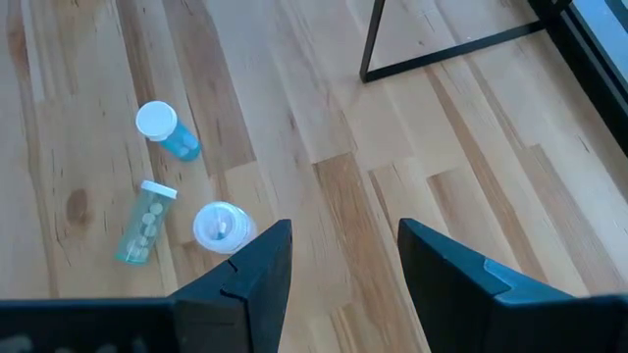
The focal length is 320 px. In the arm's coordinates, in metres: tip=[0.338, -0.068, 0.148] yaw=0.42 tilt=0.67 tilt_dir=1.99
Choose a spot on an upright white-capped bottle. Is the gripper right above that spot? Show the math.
Upright white-capped bottle: at (221, 225)
Spot straight below the gripper: (332, 258)
Gap right in the picture ~ -0.075 m
Gap up in the picture ~ 0.017 m
Picture right, in the arm's axes = (cos(yaw), sin(yaw)) = (cos(0.42), sin(0.42)) = (0.913, 0.408)
Picture up, in the arm's axes = (-sin(yaw), cos(yaw)) = (-0.408, 0.913)
Move = gap right * picture right + gap up * picture up = -0.075 * (0.913, 0.408) + 0.017 * (-0.408, 0.913) = (-0.075, -0.015) m
Target = tip + move = (0.338, -0.068) + (-0.075, -0.015) = (0.263, -0.083) m
Length of the move = sqrt((-0.075)**2 + (-0.015)**2) = 0.076 m
Lined up (within 0.02 m)? 0.076 >= 0.02, so no
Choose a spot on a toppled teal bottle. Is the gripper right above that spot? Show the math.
Toppled teal bottle: at (147, 221)
Spot straight below the gripper: (332, 258)
Gap right in the picture ~ -0.148 m
Gap up in the picture ~ 0.027 m
Picture right, in the arm's axes = (cos(yaw), sin(yaw)) = (cos(0.42), sin(0.42)) = (0.913, 0.408)
Picture up, in the arm's axes = (-sin(yaw), cos(yaw)) = (-0.408, 0.913)
Move = gap right * picture right + gap up * picture up = -0.148 * (0.913, 0.408) + 0.027 * (-0.408, 0.913) = (-0.146, -0.036) m
Target = tip + move = (0.338, -0.068) + (-0.146, -0.036) = (0.192, -0.104) m
Length of the move = sqrt((-0.146)**2 + (-0.036)**2) = 0.150 m
Lined up (within 0.02 m)? 0.150 >= 0.02, so no
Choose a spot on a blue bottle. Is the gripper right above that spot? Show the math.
Blue bottle: at (168, 131)
Spot straight below the gripper: (332, 258)
Gap right in the picture ~ -0.117 m
Gap up in the picture ~ 0.081 m
Picture right, in the arm's axes = (cos(yaw), sin(yaw)) = (cos(0.42), sin(0.42)) = (0.913, 0.408)
Picture up, in the arm's axes = (-sin(yaw), cos(yaw)) = (-0.408, 0.913)
Move = gap right * picture right + gap up * picture up = -0.117 * (0.913, 0.408) + 0.081 * (-0.408, 0.913) = (-0.140, 0.026) m
Target = tip + move = (0.338, -0.068) + (-0.140, 0.026) = (0.198, -0.042) m
Length of the move = sqrt((-0.140)**2 + 0.026**2) = 0.142 m
Lined up (within 0.02 m)? 0.142 >= 0.02, so no
